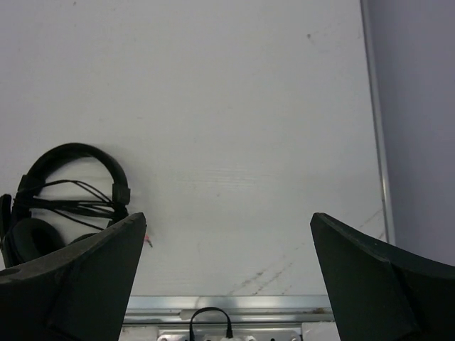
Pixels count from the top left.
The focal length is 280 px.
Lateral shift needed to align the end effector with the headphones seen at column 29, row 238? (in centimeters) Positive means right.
-25.1
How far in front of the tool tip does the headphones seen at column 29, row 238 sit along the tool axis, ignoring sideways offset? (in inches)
3.6
